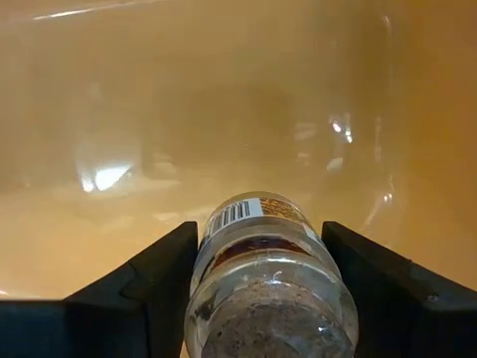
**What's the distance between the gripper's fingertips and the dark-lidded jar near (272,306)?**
My estimate: 5.0 centimeters.

